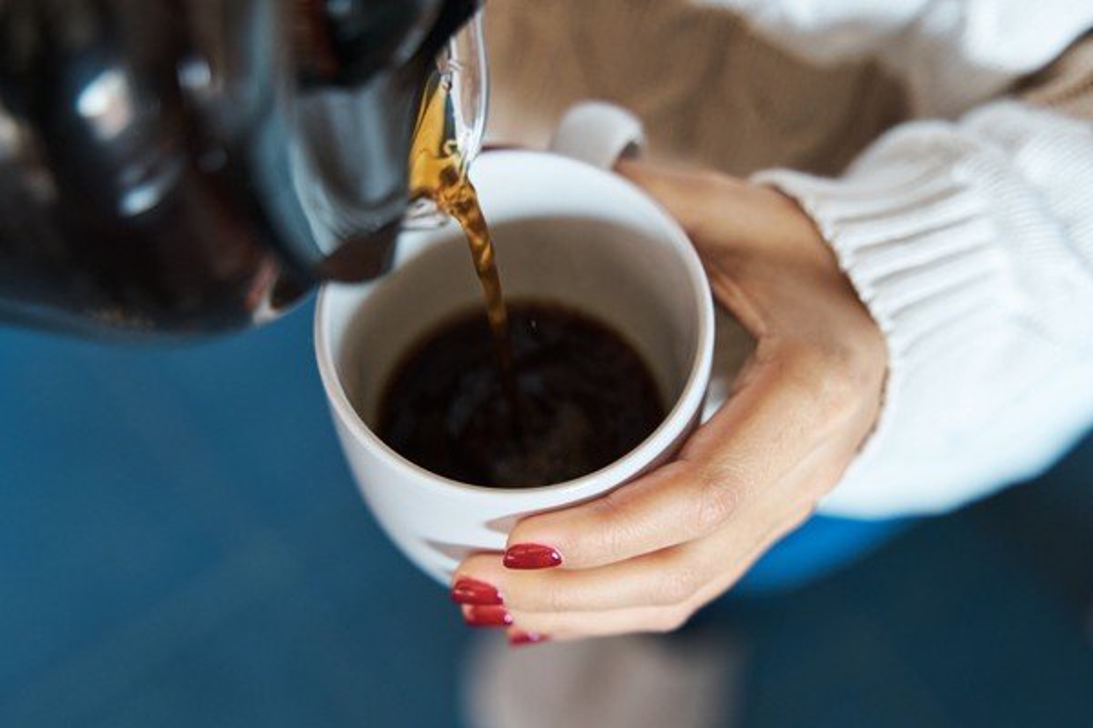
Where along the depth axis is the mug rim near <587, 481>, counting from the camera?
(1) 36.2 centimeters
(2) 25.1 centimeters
1
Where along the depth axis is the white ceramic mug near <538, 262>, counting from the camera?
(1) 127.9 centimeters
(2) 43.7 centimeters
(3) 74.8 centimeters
2
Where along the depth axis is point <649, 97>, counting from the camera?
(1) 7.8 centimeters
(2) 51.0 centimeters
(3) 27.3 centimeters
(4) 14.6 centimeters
2
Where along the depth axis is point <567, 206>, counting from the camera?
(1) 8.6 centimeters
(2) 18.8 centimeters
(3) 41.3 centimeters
3
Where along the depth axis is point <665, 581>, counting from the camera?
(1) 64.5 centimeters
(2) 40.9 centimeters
2
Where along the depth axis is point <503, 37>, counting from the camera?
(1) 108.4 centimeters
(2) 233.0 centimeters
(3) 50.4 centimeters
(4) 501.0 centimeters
3
